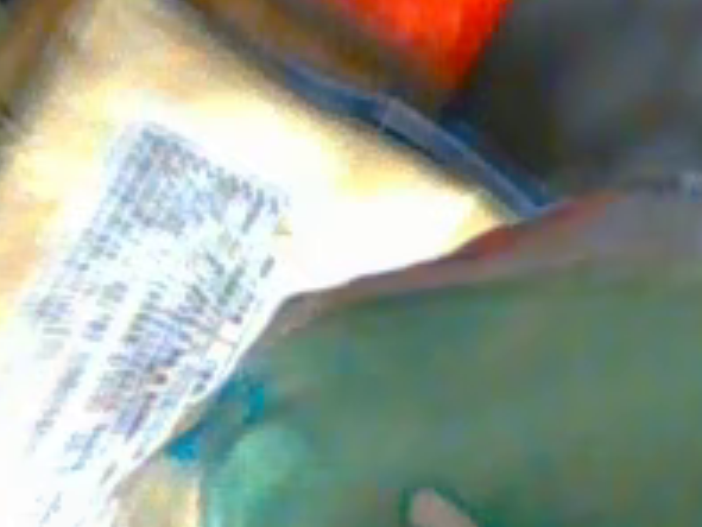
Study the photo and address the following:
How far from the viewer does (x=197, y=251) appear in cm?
22.9

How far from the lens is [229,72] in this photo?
22.8 cm

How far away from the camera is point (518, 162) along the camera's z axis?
0.266 m

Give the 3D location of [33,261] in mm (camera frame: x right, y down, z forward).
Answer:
(-56, -1, 231)

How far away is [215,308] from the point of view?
9.03 inches

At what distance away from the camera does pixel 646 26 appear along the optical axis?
0.853 feet

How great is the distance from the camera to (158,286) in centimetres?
23.0

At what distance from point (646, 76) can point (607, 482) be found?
20.6cm

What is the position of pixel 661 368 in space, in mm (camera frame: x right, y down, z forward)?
(20, 7, 74)

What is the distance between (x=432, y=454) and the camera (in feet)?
0.251

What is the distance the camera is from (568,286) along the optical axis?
81mm

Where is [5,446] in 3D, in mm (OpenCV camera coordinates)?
(-60, 33, 233)

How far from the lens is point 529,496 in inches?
2.86

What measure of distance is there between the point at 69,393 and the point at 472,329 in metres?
0.163
